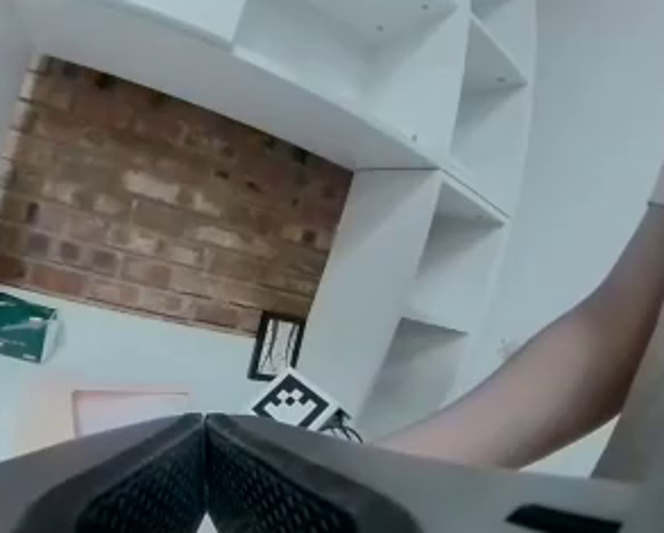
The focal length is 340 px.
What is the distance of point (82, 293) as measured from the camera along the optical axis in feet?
1.829

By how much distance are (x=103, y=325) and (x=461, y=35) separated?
2.867 ft

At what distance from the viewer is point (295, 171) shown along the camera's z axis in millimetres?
788

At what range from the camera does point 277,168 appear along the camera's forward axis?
2.490ft

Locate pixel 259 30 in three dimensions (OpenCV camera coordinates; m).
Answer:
(-0.115, -0.475, 0.596)

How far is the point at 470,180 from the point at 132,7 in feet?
2.029

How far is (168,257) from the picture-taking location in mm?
653

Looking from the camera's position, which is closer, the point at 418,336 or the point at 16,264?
the point at 16,264

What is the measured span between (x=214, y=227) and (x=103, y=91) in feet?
1.200

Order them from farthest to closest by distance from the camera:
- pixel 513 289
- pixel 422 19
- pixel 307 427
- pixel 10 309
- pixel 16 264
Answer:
pixel 513 289 > pixel 422 19 > pixel 16 264 > pixel 10 309 > pixel 307 427

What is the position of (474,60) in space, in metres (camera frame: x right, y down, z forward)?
(0.356, -0.458, 0.745)

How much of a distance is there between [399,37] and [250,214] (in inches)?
20.58

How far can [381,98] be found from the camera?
727 millimetres

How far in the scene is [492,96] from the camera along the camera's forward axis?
2.766 ft

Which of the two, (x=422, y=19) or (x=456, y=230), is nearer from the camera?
(x=422, y=19)

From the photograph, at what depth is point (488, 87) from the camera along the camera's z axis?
843mm

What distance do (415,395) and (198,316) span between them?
0.559 metres

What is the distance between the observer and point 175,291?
67.7cm

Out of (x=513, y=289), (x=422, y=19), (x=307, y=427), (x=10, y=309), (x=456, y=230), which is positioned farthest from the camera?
(x=456, y=230)

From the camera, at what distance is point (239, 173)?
705mm

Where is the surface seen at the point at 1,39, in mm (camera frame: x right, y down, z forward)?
(-379, -290, 234)

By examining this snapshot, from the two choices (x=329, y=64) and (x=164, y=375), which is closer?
(x=164, y=375)

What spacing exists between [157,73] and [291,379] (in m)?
0.484
